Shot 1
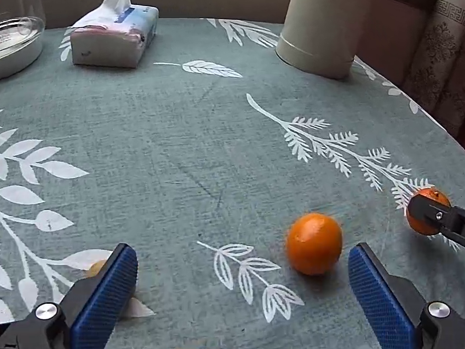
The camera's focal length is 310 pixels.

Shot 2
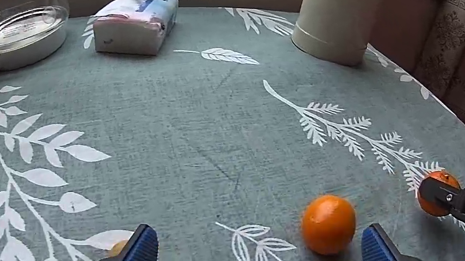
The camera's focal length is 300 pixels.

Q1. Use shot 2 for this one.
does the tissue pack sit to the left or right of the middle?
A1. left

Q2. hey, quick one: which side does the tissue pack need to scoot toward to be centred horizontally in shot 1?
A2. right

